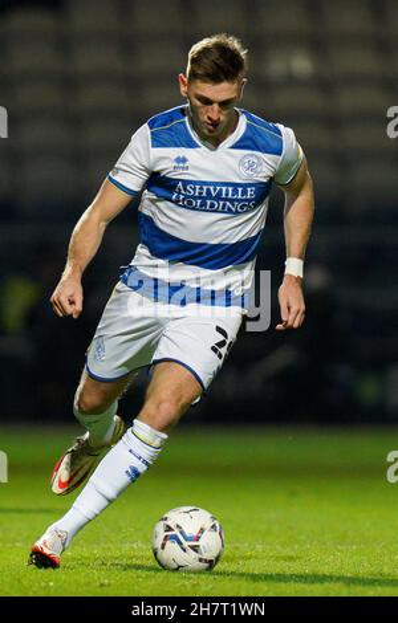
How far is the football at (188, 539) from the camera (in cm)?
534.4
